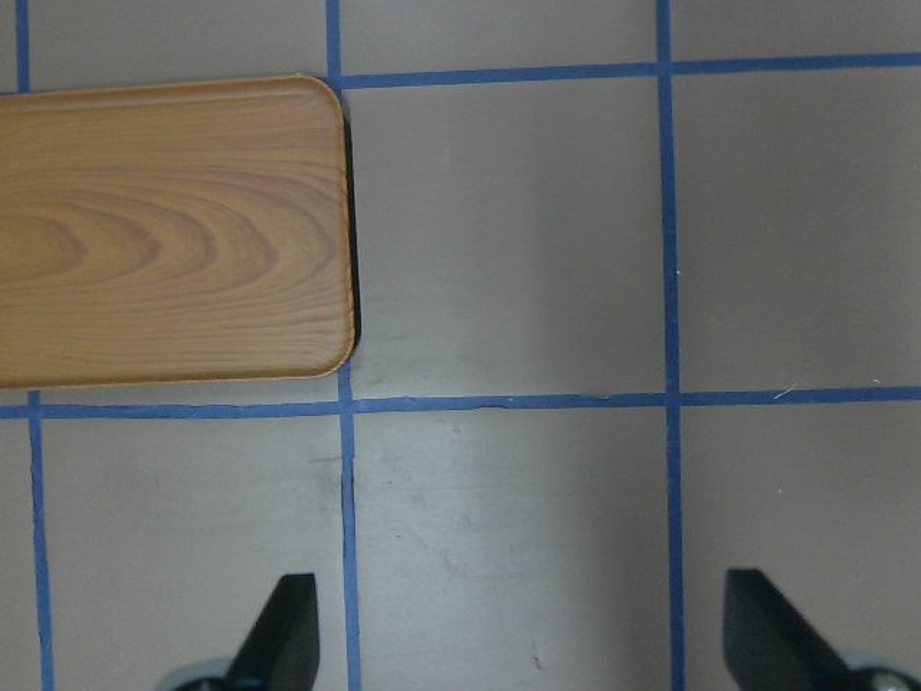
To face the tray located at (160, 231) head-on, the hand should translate 24.1 cm left and 10.9 cm up.
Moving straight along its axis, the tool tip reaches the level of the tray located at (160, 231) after 35.2 cm.
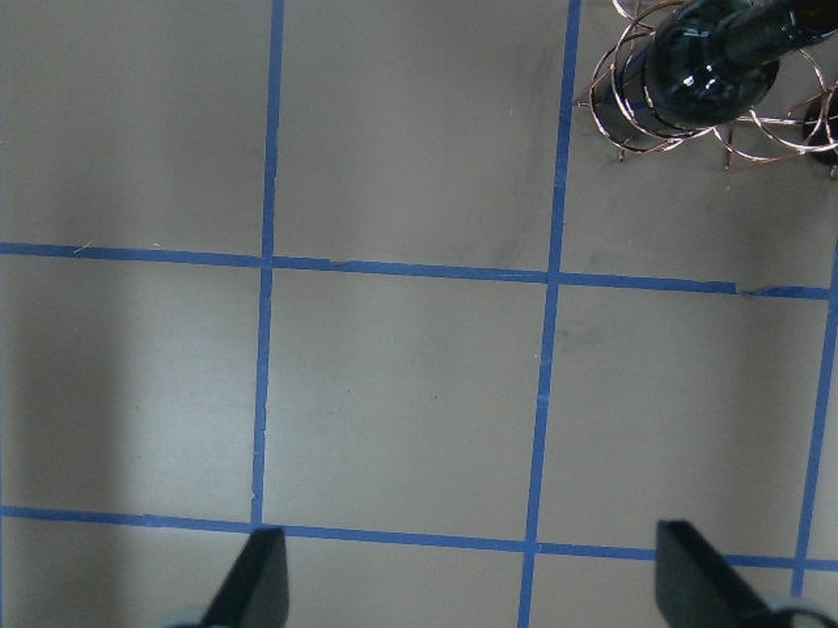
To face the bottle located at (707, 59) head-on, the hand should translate 13.9 cm right and 17.9 cm up.
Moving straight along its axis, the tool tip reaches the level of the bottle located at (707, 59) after 17.7 cm.
